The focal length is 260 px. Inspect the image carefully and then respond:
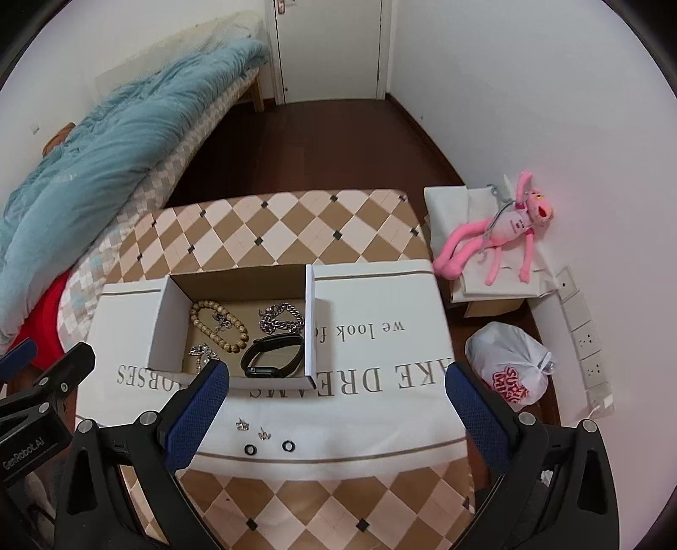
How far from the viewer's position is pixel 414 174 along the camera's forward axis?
47.64 inches

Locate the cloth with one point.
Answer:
(381, 339)

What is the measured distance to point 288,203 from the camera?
426 mm

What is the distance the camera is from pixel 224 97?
88.0 cm

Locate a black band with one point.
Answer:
(273, 356)

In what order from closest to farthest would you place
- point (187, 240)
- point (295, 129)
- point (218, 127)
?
point (187, 240), point (295, 129), point (218, 127)

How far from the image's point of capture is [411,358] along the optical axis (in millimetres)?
291

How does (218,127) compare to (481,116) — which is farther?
(218,127)

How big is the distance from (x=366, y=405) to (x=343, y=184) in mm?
1084

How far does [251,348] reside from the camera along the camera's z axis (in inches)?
11.02

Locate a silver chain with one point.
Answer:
(282,322)

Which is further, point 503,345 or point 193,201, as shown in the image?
point 193,201

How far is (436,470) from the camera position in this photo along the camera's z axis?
220mm

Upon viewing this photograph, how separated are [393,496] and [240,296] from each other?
11.86 inches

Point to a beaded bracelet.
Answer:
(216, 324)

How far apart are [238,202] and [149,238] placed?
191 millimetres

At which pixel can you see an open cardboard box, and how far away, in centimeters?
[237,279], 28.9 centimeters

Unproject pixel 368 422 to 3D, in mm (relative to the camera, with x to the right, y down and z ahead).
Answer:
(35, 146, 254)

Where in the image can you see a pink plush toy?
[504,229]

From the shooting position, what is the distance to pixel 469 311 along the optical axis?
2.234 ft

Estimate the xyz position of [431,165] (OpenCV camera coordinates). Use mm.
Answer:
(527, -675, 1263)

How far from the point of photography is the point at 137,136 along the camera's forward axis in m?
0.412

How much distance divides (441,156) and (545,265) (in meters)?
0.887
